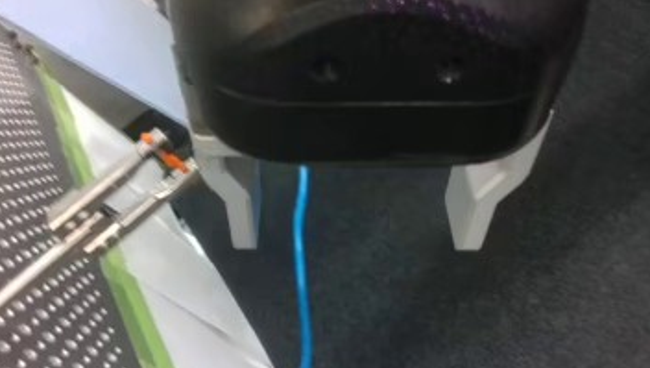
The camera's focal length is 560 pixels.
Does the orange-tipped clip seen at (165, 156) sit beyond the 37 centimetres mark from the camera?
nope

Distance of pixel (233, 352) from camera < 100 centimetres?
yep

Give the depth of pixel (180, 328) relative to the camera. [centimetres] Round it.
56

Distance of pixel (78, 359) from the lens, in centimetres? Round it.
38

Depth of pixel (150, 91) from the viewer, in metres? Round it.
0.97

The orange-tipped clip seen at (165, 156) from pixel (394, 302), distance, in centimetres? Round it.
59

